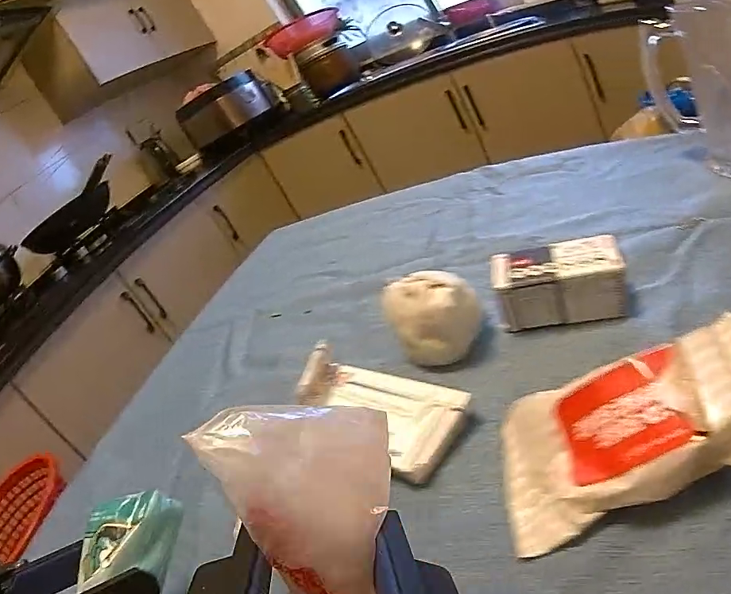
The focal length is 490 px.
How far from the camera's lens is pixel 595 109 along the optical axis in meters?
1.208

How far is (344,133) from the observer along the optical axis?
1.524 meters

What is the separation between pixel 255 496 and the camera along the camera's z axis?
0.093 metres

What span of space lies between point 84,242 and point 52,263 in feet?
0.794

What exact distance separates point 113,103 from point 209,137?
0.558 meters

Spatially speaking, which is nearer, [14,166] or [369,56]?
[14,166]

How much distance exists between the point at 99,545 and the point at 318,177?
61.73 inches

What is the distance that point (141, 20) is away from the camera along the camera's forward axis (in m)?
1.587

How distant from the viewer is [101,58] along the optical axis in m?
1.407

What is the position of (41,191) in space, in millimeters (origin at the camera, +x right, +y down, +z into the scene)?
(-1116, -435, 1432)

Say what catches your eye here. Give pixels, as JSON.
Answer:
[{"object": "crumpled clear plastic bag", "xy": [310, 483]}, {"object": "clear glass jug", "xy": [723, 94]}]

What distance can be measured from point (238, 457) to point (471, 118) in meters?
1.433

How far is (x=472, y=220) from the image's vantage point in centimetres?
44.4

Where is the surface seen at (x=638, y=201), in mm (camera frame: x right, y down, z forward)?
(225, -89, 355)

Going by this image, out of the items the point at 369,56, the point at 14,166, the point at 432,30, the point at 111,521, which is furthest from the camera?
the point at 369,56

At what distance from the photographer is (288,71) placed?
1.540m

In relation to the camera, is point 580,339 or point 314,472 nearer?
point 314,472

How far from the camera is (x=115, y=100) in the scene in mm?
1777
